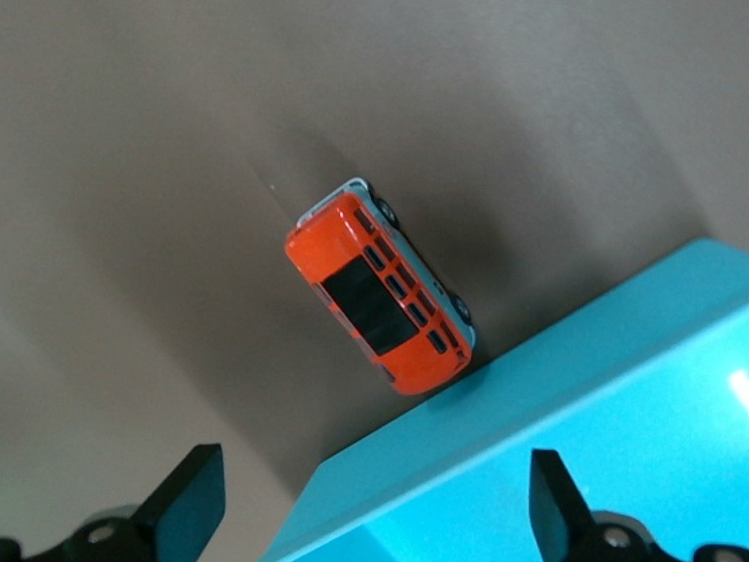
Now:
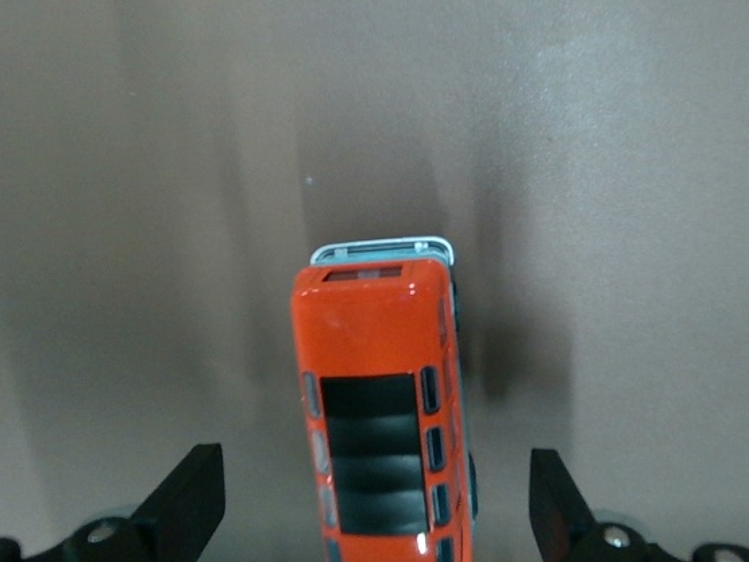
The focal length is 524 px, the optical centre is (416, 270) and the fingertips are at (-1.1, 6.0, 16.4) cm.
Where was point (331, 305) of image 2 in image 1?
[303, 242]
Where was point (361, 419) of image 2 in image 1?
[349, 290]
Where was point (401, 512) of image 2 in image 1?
[397, 327]
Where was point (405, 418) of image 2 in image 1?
[369, 277]
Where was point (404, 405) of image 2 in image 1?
[365, 272]
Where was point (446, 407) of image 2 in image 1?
[391, 264]
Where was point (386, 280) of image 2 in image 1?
[323, 216]
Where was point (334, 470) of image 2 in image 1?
[351, 323]
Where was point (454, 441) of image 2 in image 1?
[410, 279]
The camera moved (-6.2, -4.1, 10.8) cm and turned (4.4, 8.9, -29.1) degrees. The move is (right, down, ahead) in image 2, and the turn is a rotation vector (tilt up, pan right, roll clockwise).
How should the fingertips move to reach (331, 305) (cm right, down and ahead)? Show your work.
Same point in image 1: (303, 242)
Lens distortion: small
Corrected for the turn = (303, 242) rotated by (-4.4, -8.9, 29.1) degrees = (238, 206)
Shift in y = 206 - 305 = -99 px
Pixels from centre = 206 - 270 = -64 px
Depth = (focal length * move down - pixels from centre * move ahead) / shift = (524 * (-4.1) - (-64) * 10.8) / (-99) = (-2148.4 - (-691.2)) / (-99) = -1457.2 / (-99) = 14.7 cm
Right of the camera = (x - centre x) * depth / focal length = (331 - 416) * 14.7 / 524 = -2.4 cm
Down from the camera = (y - centre y) * depth / focal length = (305 - 270) * 14.7 / 524 = 1.0 cm
Offset = (right, down, depth) - fingertips = (-2.4, 1.0, 14.7) - (-1.1, 6.0, 16.4) = (-1.3, -5.0, -1.7) cm
Would closing now pinch that exact spot? no
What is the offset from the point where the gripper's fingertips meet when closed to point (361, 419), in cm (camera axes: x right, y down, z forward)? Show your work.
Same point in image 1: (349, 290)
Lens distortion: small
Corrected for the turn = (349, 290) rotated by (-4.4, -8.9, 29.1) degrees = (255, 273)
Shift in y = 273 - 419 = -146 px
Pixels from centre = 273 - 270 = 3 px
Depth = (focal length * move down - pixels from centre * move ahead) / shift = (524 * (-4.1) - 3 * 10.8) / (-146) = (-2148.4 - 32.4) / (-146) = -2180.8 / (-146) = 14.9 cm
Right of the camera = (x - centre x) * depth / focal length = (361 - 416) * 14.9 / 524 = -1.6 cm
Down from the camera = (y - centre y) * depth / focal length = (419 - 270) * 14.9 / 524 = 4.2 cm
Offset = (right, down, depth) - fingertips = (-1.6, 4.2, 14.9) - (-1.1, 6.0, 16.4) = (-0.5, -1.8, -1.5) cm
Would closing now pinch that exact spot? no
